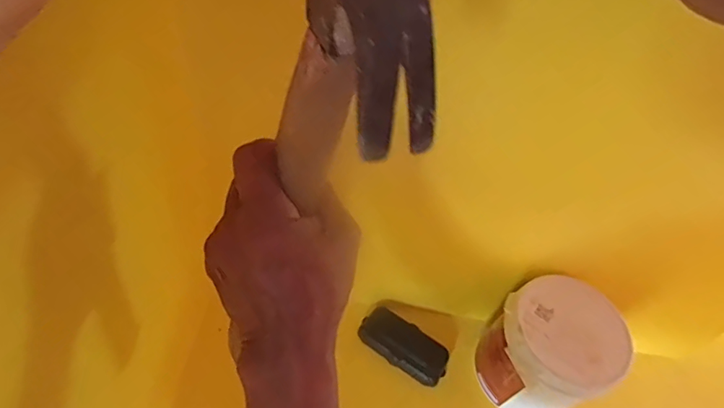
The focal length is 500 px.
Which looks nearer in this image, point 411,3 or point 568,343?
point 411,3

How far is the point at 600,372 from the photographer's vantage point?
0.498 meters

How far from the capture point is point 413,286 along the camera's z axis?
0.626 metres

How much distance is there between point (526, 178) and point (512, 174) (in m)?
0.014

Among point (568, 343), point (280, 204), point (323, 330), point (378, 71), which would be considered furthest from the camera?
point (568, 343)

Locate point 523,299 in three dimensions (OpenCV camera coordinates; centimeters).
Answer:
(16.3, 9.6, 53.6)

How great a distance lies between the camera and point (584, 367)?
1.642 feet

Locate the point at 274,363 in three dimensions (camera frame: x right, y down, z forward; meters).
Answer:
(-0.048, 0.087, 0.278)

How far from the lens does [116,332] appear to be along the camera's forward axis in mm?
389

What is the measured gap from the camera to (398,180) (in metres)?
0.480

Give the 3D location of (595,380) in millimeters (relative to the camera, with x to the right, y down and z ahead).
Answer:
(212, 161, 492)

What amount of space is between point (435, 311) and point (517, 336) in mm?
164

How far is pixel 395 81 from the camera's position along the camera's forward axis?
6.67 inches

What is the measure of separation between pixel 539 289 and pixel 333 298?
328 millimetres

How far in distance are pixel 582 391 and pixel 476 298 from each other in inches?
6.86

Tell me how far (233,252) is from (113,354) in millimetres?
203

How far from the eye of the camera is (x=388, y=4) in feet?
0.532

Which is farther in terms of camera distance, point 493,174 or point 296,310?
point 493,174

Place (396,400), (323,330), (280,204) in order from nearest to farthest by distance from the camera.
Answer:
(280,204) < (323,330) < (396,400)

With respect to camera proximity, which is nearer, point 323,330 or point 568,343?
point 323,330

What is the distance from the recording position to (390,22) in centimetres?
16.3

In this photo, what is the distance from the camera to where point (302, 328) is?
277 millimetres

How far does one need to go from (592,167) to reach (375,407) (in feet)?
1.145
